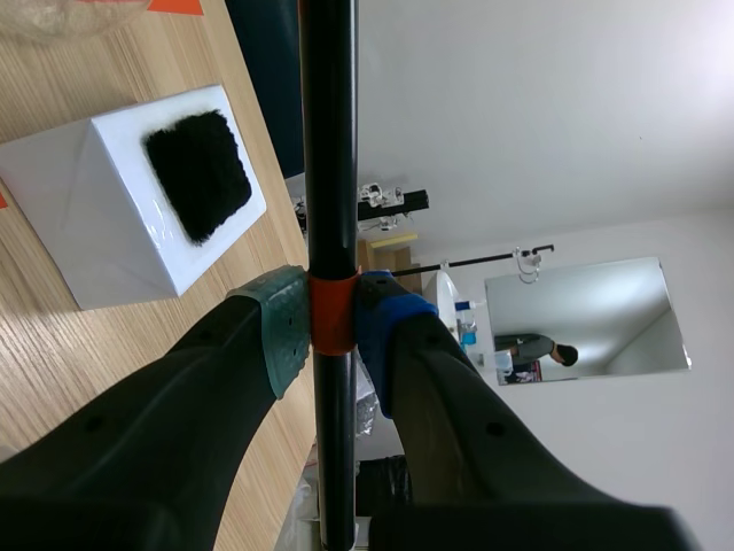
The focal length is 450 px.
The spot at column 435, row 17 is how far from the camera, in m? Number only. 1.338
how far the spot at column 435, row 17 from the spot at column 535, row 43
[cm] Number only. 33.7
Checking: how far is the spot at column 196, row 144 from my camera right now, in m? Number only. 0.305
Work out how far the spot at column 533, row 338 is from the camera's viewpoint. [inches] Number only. 98.0
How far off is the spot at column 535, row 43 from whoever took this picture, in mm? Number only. 1411
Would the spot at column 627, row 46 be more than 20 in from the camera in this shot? Yes.
